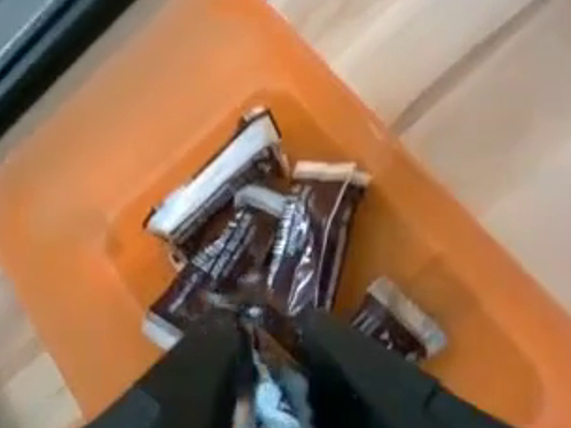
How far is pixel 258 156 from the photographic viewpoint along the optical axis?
23.4 cm

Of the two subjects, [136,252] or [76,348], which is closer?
[76,348]

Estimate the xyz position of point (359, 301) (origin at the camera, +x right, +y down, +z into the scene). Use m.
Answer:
(0.027, 0.033, 0.235)

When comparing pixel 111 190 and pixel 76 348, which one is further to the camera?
pixel 111 190

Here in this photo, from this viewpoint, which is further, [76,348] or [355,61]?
[355,61]

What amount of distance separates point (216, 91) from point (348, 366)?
0.635 ft

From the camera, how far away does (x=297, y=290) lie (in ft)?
0.71

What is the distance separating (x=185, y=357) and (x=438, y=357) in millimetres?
161

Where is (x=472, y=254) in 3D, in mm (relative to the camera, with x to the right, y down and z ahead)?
(66, 15, 228)

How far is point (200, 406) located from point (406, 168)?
0.18 metres

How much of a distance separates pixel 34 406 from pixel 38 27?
0.589ft

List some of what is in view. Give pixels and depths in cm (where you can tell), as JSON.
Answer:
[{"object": "orange bin", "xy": [57, 205], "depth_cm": 24.1}, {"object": "dark candy bar", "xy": [275, 413]}]

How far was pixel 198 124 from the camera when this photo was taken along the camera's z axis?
10.34 inches

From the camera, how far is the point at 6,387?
0.879 feet

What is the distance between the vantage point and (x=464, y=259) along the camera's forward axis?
22.8 centimetres

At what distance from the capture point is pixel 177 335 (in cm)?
23.4

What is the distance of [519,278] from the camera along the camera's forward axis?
0.22 meters

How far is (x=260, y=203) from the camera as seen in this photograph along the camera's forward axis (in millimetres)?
231
